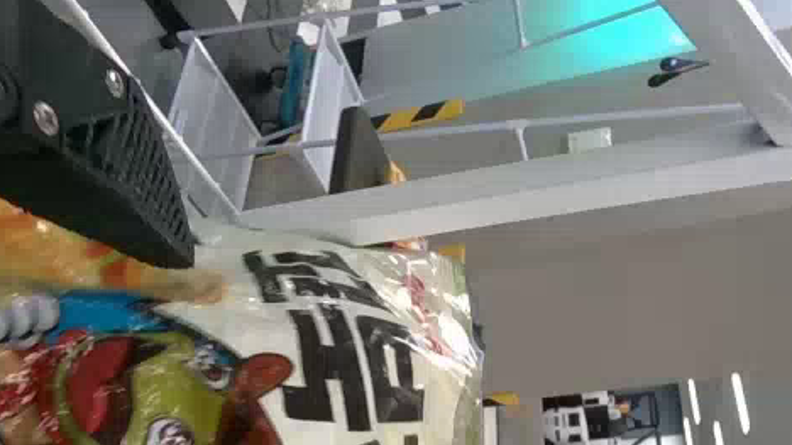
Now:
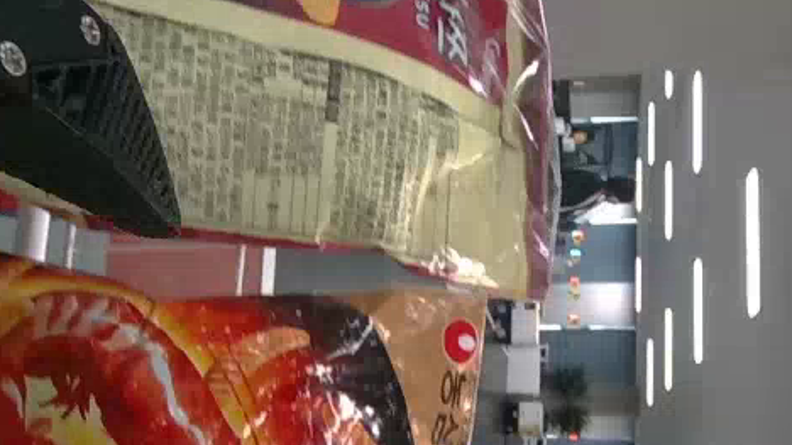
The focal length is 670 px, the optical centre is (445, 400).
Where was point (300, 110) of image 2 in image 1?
out of view
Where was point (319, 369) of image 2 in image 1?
out of view
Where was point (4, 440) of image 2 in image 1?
out of view
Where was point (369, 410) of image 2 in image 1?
out of view
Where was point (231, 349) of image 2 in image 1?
out of view
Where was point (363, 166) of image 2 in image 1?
out of view
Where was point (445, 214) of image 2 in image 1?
out of view
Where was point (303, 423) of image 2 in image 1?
out of view
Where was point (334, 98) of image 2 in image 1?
out of view
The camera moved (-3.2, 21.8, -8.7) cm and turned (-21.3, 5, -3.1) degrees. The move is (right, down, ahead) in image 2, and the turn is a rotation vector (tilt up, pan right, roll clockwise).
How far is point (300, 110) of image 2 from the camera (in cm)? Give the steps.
In image 1: out of view, so can't triangulate
Estimated depth ≈ 21.3 cm
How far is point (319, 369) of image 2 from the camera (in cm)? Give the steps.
In image 1: out of view, so can't triangulate
Estimated depth ≈ 19.4 cm
